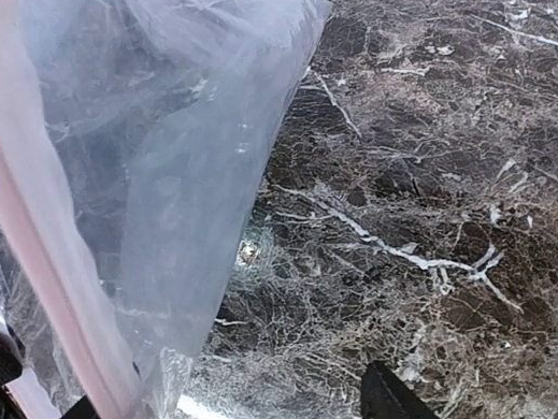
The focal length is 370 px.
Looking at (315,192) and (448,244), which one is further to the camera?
(315,192)

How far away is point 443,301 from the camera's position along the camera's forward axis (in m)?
0.25

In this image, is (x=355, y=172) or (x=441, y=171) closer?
(x=441, y=171)

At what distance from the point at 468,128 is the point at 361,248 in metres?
0.14

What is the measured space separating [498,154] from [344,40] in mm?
190

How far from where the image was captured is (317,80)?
1.130 feet

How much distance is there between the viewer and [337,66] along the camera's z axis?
34.2 cm

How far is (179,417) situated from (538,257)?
0.33 m

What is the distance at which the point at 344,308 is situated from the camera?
0.28 metres

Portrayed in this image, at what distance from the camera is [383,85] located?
1.049 ft

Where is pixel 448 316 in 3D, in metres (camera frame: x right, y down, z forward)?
(0.127, 0.080, 0.247)

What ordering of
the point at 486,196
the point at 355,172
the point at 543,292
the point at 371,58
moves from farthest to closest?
the point at 371,58 → the point at 355,172 → the point at 486,196 → the point at 543,292

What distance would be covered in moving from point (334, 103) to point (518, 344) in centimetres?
25.8

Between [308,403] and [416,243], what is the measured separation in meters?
0.15

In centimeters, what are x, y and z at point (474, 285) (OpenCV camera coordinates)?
(14.8, 5.7, 24.7)

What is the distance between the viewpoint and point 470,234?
0.26m

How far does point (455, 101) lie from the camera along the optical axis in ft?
0.96

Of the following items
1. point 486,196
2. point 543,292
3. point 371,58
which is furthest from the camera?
point 371,58

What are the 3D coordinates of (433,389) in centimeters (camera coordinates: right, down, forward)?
(11.6, 13.2, 23.4)

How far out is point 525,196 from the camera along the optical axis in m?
0.25

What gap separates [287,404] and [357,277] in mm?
115

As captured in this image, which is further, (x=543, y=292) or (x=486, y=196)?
(x=486, y=196)

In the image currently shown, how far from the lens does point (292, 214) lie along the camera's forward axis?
312mm
